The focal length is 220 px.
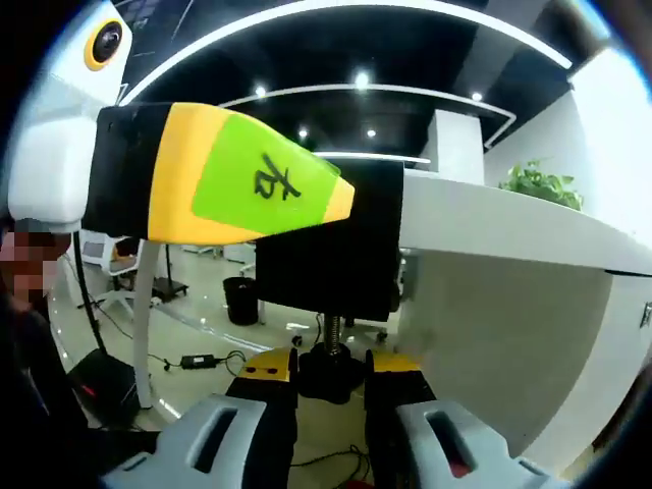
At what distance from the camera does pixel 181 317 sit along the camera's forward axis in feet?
3.924

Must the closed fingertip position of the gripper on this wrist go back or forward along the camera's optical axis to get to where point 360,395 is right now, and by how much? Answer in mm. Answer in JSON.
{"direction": "forward", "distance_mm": 642}

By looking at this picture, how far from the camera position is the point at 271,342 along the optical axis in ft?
3.787

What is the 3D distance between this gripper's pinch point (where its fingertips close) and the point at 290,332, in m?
1.327

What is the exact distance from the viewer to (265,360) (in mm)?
86

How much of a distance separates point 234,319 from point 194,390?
0.721 metres

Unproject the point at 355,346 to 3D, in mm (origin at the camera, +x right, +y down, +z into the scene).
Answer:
(115, 589, 1147)

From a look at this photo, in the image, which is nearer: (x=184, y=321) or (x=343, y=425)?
(x=343, y=425)

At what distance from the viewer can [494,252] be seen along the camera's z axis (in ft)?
0.199

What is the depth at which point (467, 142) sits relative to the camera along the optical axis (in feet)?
8.201

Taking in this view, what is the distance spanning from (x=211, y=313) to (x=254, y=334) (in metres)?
0.456

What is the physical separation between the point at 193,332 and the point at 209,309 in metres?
0.388

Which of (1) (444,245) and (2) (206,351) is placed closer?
(1) (444,245)

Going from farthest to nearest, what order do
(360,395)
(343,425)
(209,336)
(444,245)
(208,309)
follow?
(208,309)
(209,336)
(360,395)
(343,425)
(444,245)

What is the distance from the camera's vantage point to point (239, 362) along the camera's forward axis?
0.901 m

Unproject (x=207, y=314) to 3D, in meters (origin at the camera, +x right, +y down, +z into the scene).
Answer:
(-0.948, 0.513, 1.338)

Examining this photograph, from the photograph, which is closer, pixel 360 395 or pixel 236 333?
pixel 360 395

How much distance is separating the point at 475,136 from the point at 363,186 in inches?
141.51

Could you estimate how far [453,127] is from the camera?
8.277 feet

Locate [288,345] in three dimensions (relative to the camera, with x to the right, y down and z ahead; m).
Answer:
(-0.272, 0.593, 1.152)

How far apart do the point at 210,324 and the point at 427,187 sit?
1545mm

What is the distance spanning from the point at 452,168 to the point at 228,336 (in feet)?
10.507

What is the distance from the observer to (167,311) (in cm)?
121.0

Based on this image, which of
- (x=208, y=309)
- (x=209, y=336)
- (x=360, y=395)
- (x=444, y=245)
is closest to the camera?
(x=444, y=245)

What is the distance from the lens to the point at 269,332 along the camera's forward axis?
1272mm

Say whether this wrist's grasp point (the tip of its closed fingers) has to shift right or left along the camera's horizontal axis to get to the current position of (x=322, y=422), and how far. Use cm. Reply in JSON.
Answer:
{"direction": "left", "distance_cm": 5.9}

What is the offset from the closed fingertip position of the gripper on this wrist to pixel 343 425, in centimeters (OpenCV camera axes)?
(2.1, 61.7, 46.7)
